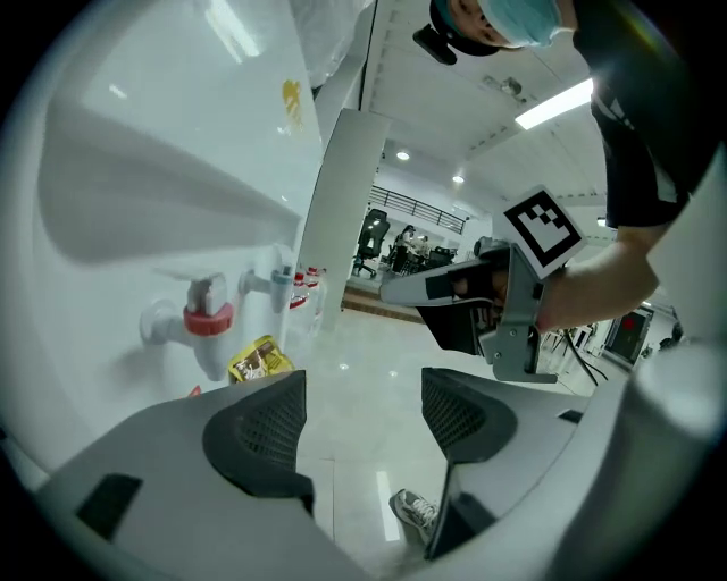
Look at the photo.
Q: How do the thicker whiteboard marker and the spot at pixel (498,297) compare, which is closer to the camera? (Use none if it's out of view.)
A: none
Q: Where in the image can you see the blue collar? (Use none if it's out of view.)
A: (281,279)
